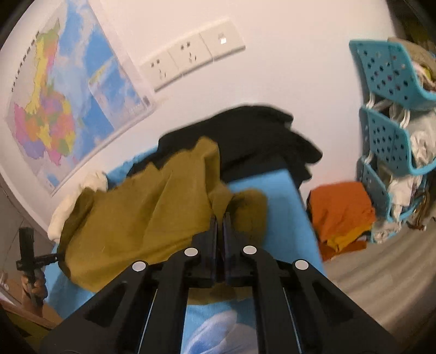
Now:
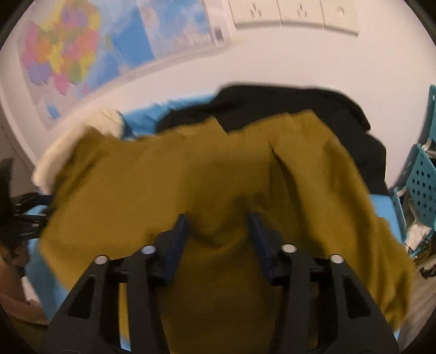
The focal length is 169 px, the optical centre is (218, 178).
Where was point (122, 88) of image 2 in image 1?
[100, 154]
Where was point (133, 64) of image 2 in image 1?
[102, 136]
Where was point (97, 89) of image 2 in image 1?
[83, 158]
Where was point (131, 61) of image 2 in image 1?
[100, 134]
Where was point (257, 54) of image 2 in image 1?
[176, 105]
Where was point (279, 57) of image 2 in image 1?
[191, 100]
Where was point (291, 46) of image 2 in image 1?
[196, 87]
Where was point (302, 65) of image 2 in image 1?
[211, 97]
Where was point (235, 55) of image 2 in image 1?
[162, 111]
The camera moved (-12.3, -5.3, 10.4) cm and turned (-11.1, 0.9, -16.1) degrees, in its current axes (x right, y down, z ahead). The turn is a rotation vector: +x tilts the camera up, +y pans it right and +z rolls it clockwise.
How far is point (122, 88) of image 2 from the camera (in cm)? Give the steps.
Match in image 1: (100, 154)
Lens distortion: too large to triangulate
Depth: about 33.6 cm
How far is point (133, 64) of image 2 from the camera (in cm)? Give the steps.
Match in image 1: (102, 136)
Lens distortion: too large to triangulate
Depth: about 28.7 cm
